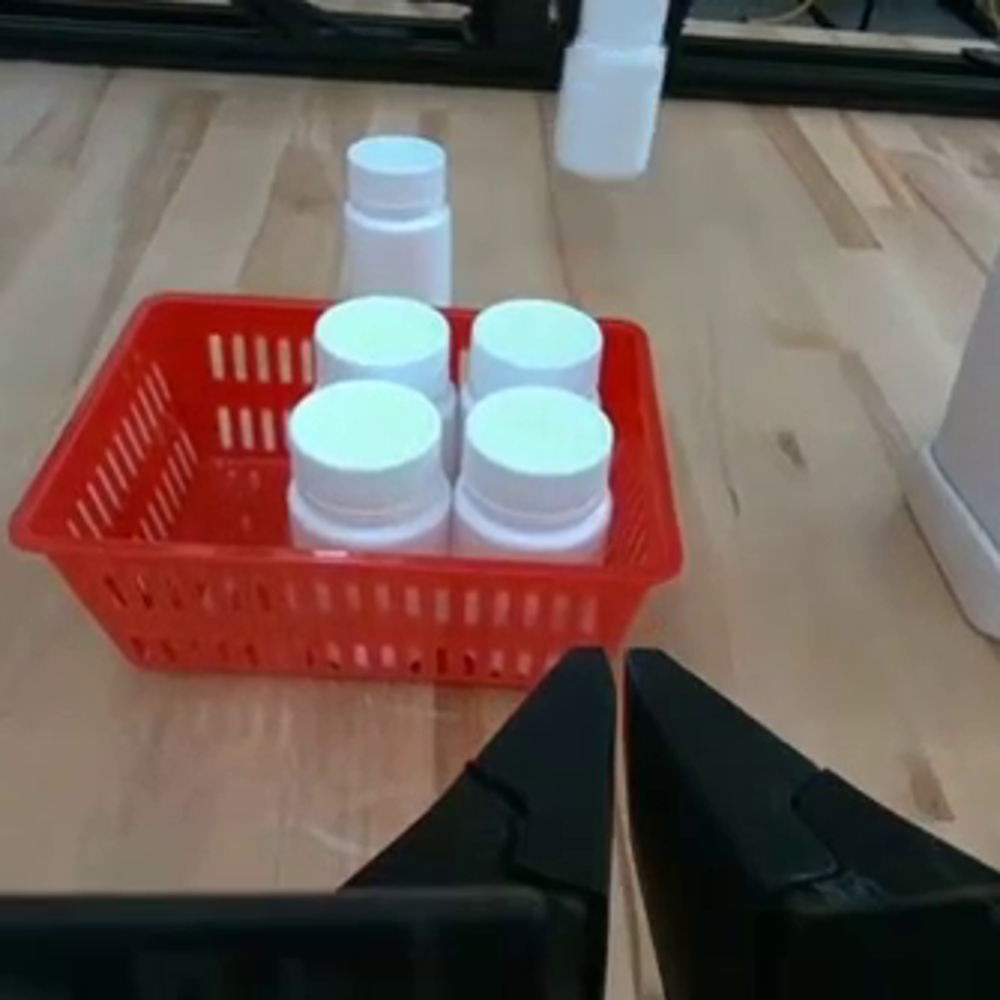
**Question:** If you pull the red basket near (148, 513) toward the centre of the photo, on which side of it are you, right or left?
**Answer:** right

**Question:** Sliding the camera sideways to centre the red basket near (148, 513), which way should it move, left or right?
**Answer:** left

